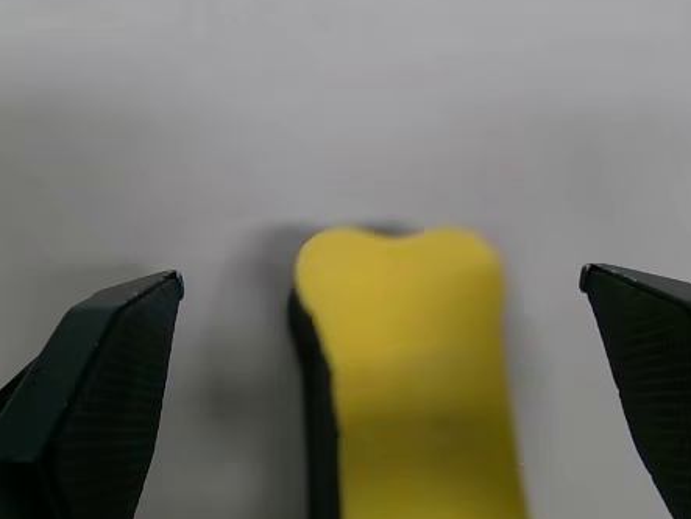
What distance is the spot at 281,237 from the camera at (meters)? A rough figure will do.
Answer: 0.13 m
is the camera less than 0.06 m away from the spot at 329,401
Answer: no
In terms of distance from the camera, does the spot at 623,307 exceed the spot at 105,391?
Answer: yes
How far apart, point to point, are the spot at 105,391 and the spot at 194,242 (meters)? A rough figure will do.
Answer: 0.05 m
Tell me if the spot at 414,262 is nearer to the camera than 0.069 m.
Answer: no
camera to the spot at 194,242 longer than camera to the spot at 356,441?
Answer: yes
